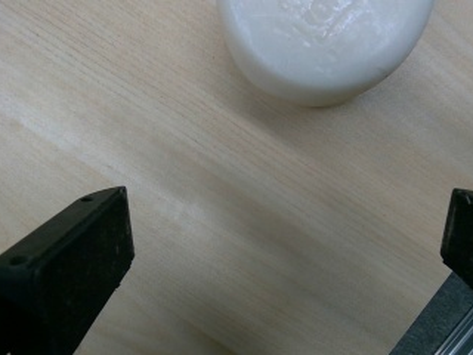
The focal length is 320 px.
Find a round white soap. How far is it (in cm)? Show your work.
Location: (317, 49)
Edge pixels: (232, 53), (407, 53)
Size in pixels = 407 − 232 = 175 px
True size ≈ 5.2 cm
Distance from the camera = focal length × true size ÷ size in pixels = 320 × 5.2 ÷ 175 = 9.5 cm
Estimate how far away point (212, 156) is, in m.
0.134
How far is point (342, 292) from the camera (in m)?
0.143
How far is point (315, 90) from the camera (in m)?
0.095
